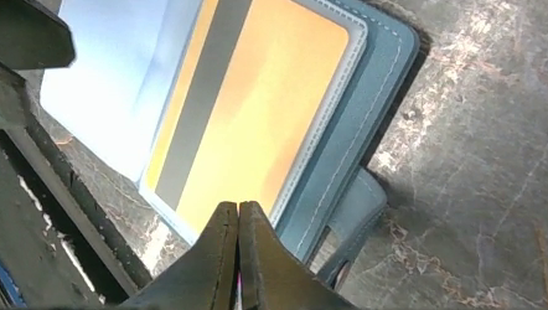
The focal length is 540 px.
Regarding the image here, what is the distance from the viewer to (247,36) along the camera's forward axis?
0.538 feet

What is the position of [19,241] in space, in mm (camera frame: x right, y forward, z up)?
(-138, 281, -47)

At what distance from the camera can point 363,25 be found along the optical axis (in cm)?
14.4

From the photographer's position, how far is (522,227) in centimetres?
13.2

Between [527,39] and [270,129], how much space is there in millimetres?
72

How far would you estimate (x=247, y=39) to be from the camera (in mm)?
164

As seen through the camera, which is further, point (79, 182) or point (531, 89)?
point (79, 182)

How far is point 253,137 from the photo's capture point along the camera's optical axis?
166 mm

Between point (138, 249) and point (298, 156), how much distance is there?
0.100 meters

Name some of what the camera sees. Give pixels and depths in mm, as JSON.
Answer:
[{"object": "card", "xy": [267, 110], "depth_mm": 162}]

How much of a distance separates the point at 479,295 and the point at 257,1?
102 mm

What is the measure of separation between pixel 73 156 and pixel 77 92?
0.039 m

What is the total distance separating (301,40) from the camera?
152 millimetres

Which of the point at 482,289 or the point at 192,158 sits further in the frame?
the point at 192,158

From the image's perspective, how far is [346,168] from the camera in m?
0.153

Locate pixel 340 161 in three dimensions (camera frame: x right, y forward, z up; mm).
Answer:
(19, 153, -2)

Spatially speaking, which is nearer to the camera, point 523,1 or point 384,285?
point 523,1

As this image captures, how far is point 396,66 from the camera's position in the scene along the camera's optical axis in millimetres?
140
